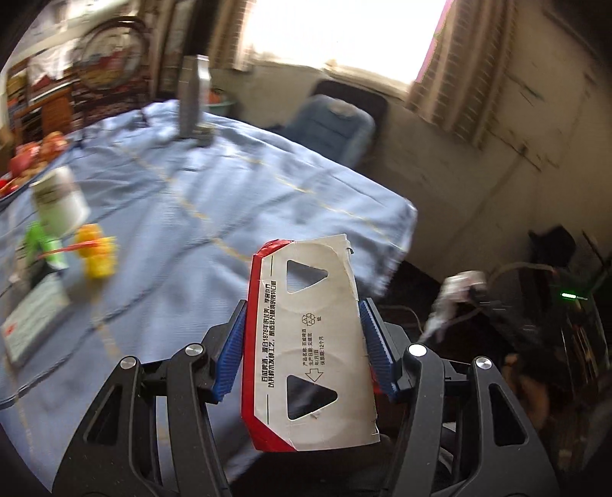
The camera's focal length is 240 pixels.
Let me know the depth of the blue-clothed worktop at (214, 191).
30.1 centimetres

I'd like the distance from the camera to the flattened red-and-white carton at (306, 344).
10.4 centimetres

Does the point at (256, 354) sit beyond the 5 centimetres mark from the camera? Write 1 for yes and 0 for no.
1

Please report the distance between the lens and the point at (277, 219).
28.1 centimetres

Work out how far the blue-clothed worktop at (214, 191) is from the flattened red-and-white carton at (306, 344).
26.2 centimetres

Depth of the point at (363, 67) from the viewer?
87.7 centimetres

